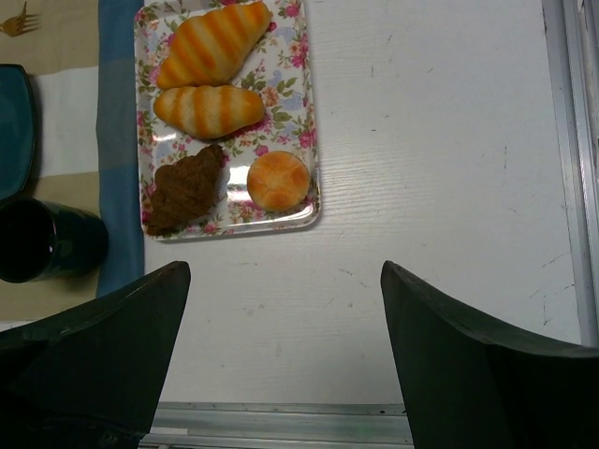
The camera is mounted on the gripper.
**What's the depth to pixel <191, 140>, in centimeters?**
About 44.3cm.

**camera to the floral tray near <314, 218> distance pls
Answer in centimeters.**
About 40.8cm.

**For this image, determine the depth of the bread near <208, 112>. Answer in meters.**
About 0.402m.

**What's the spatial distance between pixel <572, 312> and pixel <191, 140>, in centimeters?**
About 45.8cm.

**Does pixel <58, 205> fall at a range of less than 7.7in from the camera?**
No.

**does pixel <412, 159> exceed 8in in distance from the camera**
Yes.

